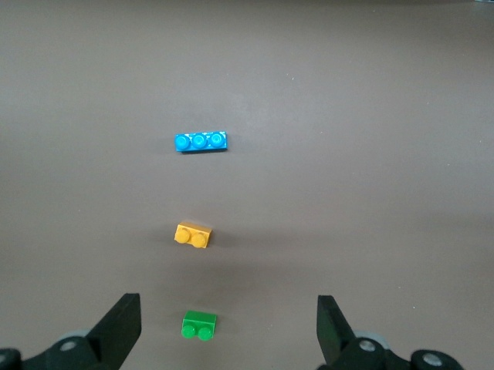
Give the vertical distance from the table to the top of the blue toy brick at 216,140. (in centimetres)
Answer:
5.2
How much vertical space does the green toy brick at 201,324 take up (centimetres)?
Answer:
5.2
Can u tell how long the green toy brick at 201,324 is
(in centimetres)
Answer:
6.4
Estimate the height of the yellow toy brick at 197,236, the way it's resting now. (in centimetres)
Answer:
5.0
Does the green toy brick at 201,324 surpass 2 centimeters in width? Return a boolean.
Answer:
True
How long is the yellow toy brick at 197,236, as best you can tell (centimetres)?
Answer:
6.2
